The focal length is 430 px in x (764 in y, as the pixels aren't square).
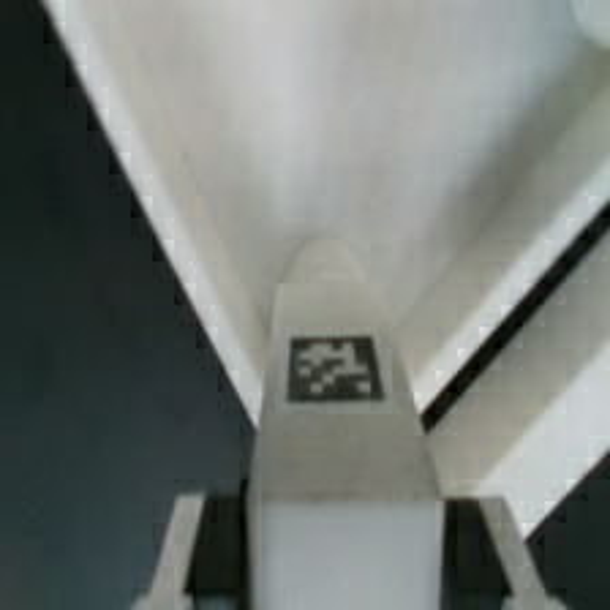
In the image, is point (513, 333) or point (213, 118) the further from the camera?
point (513, 333)

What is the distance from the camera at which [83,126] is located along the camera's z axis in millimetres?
144

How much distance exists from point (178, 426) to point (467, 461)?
0.107m

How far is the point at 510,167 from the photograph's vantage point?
0.492 ft

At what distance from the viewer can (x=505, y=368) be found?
0.161 m

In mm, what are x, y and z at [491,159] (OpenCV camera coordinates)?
(63, -27, 149)

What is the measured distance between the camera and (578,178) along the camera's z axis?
128mm

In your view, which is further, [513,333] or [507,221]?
[513,333]

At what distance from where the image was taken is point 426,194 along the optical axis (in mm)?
151

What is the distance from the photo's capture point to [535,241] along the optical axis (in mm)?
127

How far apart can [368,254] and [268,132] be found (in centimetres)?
4.3

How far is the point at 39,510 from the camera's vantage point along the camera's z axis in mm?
170

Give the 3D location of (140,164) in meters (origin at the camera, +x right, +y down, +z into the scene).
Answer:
(-0.046, -0.021, 0.118)

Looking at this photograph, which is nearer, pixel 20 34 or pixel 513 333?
pixel 20 34

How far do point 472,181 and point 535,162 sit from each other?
0.022 meters

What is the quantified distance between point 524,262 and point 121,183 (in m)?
0.131

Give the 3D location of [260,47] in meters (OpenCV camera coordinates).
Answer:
(-0.016, -0.046, 0.140)

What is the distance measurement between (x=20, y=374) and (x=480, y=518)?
16.0 cm

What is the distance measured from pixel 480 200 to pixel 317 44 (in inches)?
2.55

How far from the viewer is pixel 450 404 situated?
17.1cm

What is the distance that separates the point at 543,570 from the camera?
184 mm
